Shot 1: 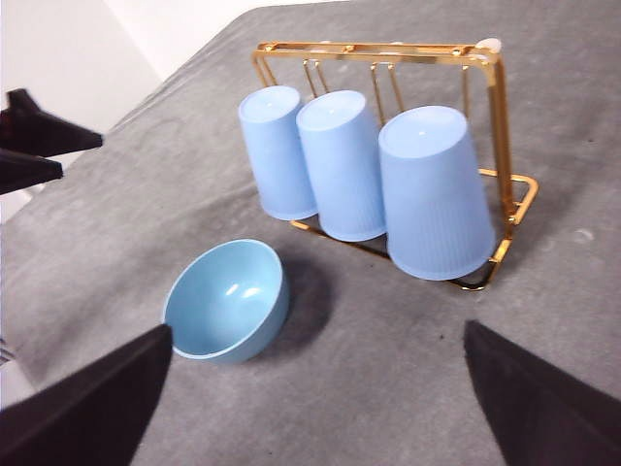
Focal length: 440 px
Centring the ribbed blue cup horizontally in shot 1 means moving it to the left.
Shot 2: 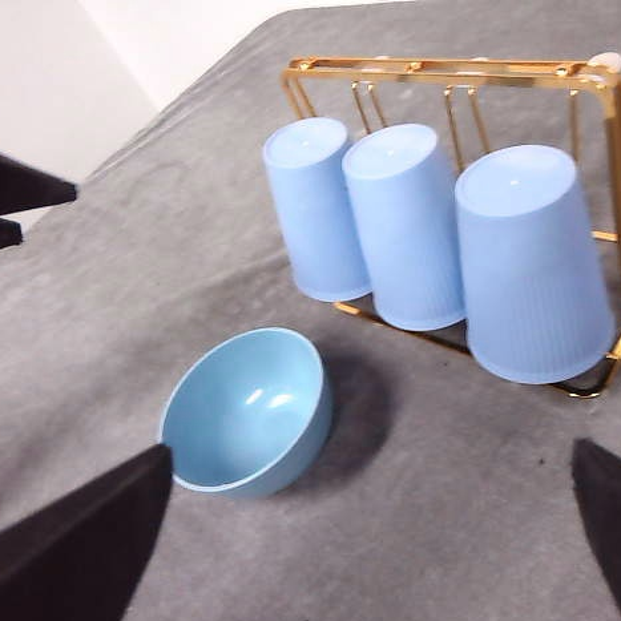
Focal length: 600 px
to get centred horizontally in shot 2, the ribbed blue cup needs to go left.
